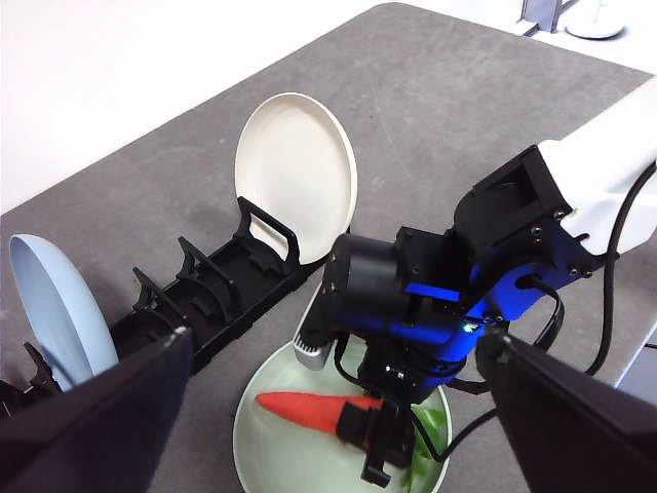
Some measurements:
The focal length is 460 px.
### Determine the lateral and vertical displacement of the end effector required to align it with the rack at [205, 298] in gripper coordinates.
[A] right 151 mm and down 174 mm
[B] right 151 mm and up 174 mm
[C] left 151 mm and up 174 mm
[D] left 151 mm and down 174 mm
[D]

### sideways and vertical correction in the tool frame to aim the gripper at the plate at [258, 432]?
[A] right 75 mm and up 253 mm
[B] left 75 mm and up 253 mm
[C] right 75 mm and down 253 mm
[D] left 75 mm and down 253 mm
[D]

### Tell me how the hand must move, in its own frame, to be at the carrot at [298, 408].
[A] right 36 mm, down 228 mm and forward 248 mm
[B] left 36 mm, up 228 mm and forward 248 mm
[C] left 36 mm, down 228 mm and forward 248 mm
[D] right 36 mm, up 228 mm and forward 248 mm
[C]

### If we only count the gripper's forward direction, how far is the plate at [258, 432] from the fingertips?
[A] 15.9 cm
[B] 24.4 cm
[B]

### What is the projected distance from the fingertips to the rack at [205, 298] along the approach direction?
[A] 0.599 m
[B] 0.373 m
[B]

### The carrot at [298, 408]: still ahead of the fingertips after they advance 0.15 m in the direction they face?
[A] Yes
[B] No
[A]

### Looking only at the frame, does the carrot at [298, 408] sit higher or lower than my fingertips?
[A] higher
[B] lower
[B]

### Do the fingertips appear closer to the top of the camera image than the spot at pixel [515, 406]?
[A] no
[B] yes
[B]

